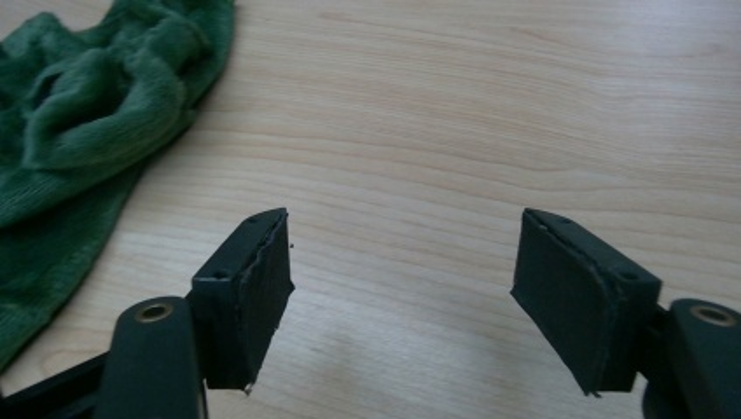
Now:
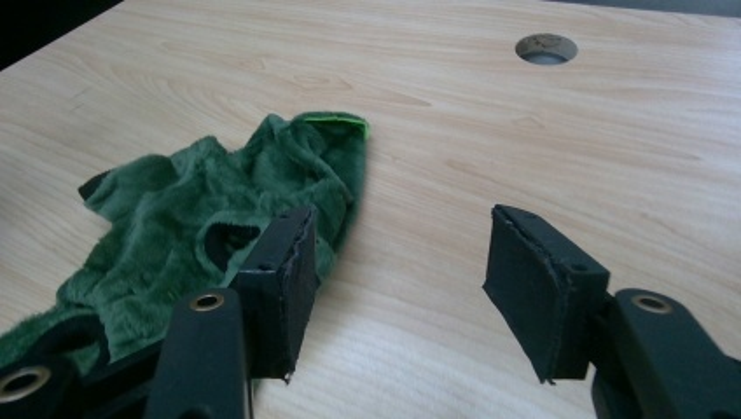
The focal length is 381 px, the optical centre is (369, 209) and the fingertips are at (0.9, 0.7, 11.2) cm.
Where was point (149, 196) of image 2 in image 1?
out of view
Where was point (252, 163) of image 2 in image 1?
[106, 40]
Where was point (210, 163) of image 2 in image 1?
[48, 38]
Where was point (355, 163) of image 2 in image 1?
[218, 19]
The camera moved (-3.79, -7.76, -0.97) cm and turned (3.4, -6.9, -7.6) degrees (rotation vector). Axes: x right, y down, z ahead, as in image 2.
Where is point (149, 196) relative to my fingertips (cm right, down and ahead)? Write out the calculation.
In image 1: out of view, so can't triangulate
Depth by eye ≈ 23.3 cm
Right of the camera = (x − centre x) × depth / focal length = (149 − 369) × 23.3 / 381 = -13.5 cm
Down from the camera = (y − centre y) × depth / focal length = (196 − 209) × 23.3 / 381 = -0.8 cm
Offset = (right, down, depth) − fingertips = (-13.5, -0.8, 23.3) − (0.9, 0.7, 11.2) = (-14.4, -1.5, 12.1) cm
Is that point where the fingertips would close? no
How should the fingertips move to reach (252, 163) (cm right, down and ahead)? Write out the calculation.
In image 1: (106, 40)
Lens distortion: small
Without the rotation = (106, 40) rotated by (-3.4, 6.9, 7.6) degrees = (194, 49)
Parallax in y = 49 − 163 = -114 px
Pixels from centre = 49 − 209 = -160 px
Depth = (focal length × move down − pixels from centre × move ahead) / parallax = (381 × (-7.76) − (-160) × (-0.97)) / (-114) = (-2956.56 − 155.2) / (-114) = -3111.76 / (-114) = 27.3 cm
Right of the camera = (x − centre x) × depth / focal length = (252 − 369) × 27.3 / 381 = -8.4 cm
Down from the camera = (y − centre y) × depth / focal length = (163 − 209) × 27.3 / 381 = -3.3 cm
Offset = (right, down, depth) − fingertips = (-8.4, -3.3, 27.3) − (0.9, 0.7, 11.2) = (-9.3, -4.0, 16.1) cm
Is that point where the fingertips would close? no
